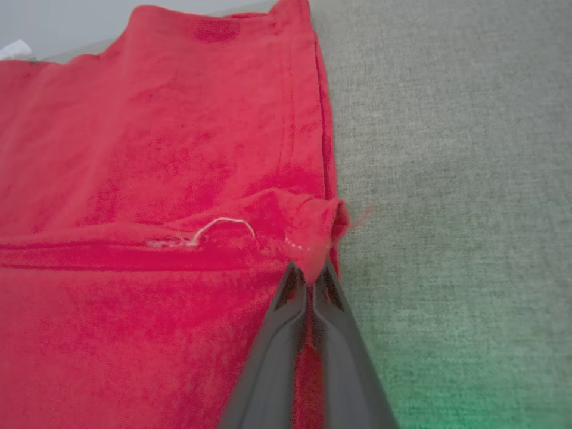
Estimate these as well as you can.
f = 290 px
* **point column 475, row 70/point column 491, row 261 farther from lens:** Point column 475, row 70.
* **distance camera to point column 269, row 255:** 11 cm.
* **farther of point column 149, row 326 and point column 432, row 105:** Point column 432, row 105.
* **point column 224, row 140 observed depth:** 14 cm.
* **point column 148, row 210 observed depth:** 13 cm.
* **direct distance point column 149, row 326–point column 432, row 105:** 15 cm.
